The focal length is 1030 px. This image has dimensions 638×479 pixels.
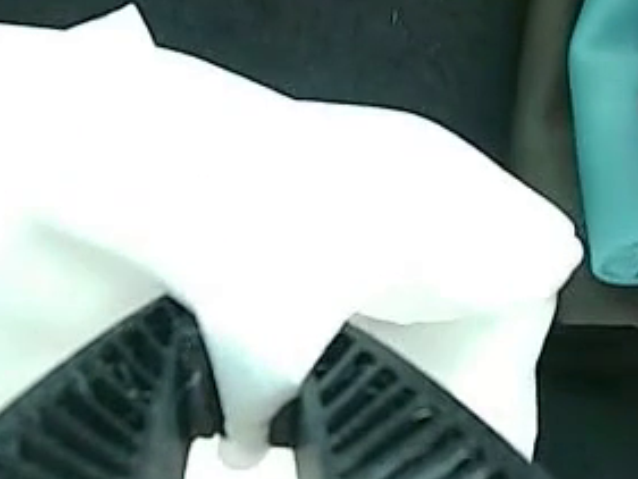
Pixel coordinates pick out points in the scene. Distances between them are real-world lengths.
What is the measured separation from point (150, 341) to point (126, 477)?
2.3 centimetres

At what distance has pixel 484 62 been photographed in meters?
0.229

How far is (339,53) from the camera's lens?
0.741 ft

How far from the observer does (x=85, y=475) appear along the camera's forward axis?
0.098 meters

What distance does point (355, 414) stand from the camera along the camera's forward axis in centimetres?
10.9

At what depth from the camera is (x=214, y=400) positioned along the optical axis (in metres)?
0.125

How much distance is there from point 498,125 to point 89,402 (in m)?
0.143

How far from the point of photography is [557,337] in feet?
0.755

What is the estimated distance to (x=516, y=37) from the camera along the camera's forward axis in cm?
22.9

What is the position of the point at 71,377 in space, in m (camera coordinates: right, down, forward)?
(-0.026, 0.015, 0.111)

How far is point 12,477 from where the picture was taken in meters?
0.096

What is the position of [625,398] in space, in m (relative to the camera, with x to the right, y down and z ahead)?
(0.066, 0.034, 0.231)

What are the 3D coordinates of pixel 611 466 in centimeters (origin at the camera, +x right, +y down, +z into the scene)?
(6.3, 4.8, 23.1)

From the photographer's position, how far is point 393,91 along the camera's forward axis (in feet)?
0.745
